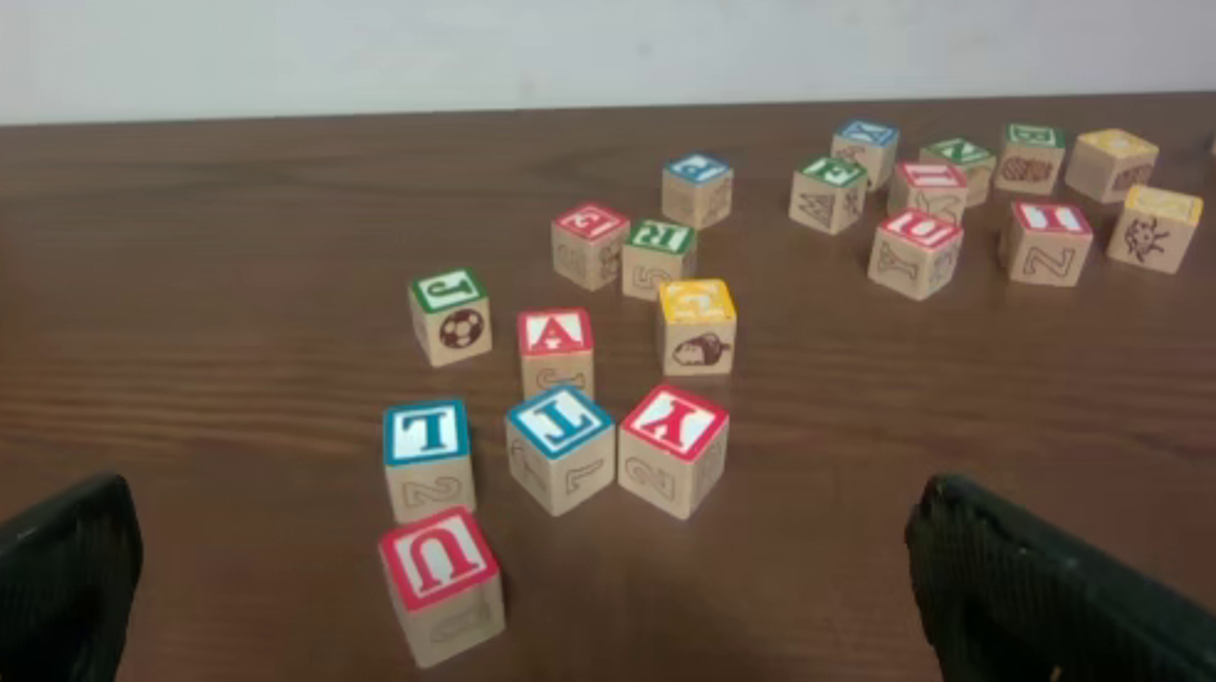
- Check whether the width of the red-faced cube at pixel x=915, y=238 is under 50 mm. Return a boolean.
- True
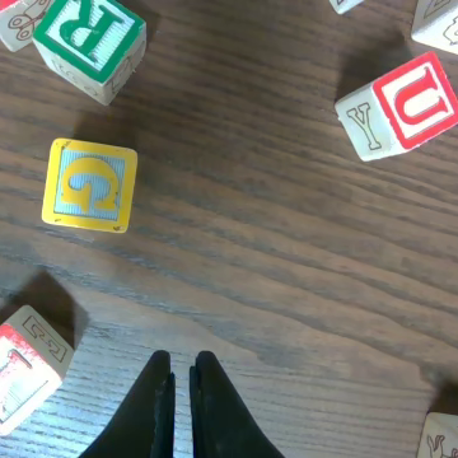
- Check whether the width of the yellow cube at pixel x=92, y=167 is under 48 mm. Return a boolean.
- True
